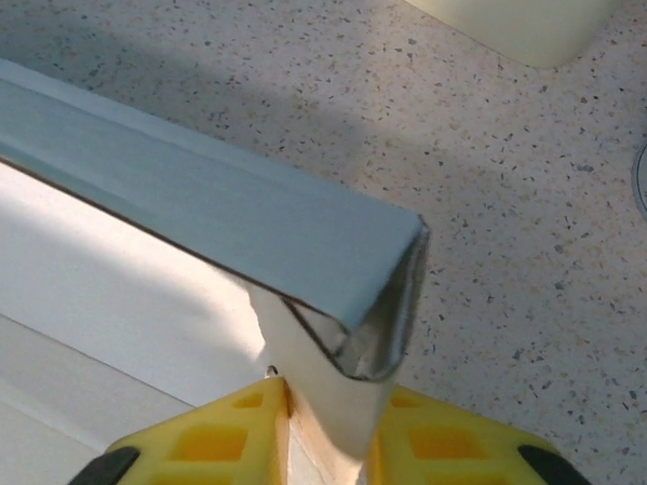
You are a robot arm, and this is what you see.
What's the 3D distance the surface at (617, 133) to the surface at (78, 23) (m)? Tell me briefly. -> A string stretched from the surface at (617, 133) to the surface at (78, 23) would measure 0.292 m.
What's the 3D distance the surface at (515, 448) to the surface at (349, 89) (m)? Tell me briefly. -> A string stretched from the surface at (515, 448) to the surface at (349, 89) would measure 0.191 m.
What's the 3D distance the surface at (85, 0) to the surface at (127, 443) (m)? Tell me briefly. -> A string stretched from the surface at (85, 0) to the surface at (127, 443) would measure 0.265 m.
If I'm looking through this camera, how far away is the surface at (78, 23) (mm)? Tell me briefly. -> The surface at (78, 23) sits 234 mm from the camera.
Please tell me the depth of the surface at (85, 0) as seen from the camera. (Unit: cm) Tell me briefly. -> In camera coordinates, the surface at (85, 0) has a depth of 23.9 cm.
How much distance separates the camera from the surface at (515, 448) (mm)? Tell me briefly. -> In this image, the depth of the surface at (515, 448) is roughly 62 mm.
